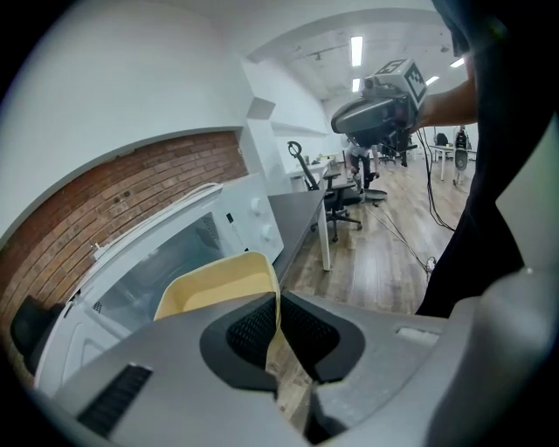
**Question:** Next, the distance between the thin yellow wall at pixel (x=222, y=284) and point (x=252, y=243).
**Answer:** 155 millimeters

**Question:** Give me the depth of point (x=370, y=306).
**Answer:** 748 millimeters

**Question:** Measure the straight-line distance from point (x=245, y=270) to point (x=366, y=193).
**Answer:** 2385 millimeters

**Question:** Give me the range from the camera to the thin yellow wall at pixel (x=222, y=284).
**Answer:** 164 millimeters

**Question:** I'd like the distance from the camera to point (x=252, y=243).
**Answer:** 314 millimeters

